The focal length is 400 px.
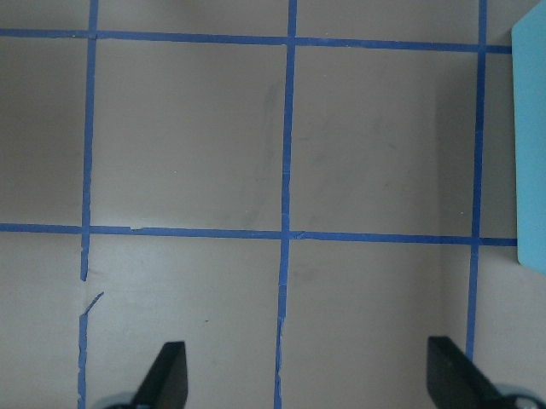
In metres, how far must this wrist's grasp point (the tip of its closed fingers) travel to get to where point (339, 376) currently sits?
0.380

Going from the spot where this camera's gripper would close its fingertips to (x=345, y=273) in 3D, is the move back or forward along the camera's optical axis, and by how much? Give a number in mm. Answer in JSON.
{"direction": "forward", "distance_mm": 335}

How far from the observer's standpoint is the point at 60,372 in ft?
1.621

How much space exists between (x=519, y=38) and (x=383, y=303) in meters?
0.358

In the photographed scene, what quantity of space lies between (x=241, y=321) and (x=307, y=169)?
8.17 inches

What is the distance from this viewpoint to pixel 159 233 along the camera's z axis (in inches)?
19.33

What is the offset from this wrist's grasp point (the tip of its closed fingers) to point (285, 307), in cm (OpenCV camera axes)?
(0.1, 7.1, 33.5)

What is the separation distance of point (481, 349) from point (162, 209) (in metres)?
0.438

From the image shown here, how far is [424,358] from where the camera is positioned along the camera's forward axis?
0.499 meters

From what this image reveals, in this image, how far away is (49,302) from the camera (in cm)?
49.1

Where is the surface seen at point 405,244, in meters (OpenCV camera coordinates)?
(0.163, 0.049, 0.495)

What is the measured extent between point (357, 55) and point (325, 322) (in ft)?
1.094

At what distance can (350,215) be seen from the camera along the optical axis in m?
0.493

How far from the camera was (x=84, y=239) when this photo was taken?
0.490 metres

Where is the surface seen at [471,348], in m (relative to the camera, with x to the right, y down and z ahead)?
(0.248, 0.182, 0.500)

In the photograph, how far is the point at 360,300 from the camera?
1.628 feet

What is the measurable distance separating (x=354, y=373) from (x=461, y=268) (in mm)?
189

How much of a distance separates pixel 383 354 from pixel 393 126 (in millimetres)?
285

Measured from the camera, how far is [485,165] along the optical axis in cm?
49.3

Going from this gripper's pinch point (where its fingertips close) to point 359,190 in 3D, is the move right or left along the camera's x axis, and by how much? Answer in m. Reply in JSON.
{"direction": "right", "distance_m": 0.093}

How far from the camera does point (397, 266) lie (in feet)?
1.626

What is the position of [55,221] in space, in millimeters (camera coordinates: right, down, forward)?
(-270, 20, 489)
